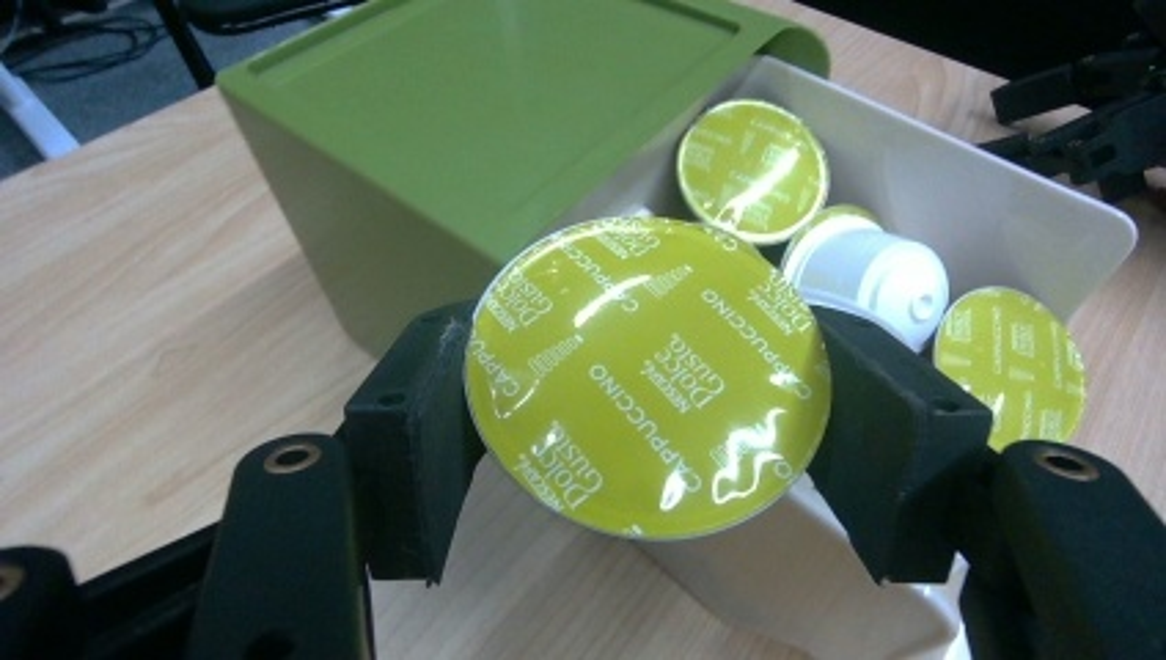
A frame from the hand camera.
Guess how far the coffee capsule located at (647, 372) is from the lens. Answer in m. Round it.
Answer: around 0.08 m
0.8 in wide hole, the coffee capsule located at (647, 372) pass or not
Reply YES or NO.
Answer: NO
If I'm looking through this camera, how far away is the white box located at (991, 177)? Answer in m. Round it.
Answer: around 0.18 m
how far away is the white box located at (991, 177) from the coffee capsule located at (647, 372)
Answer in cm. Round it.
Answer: around 17 cm
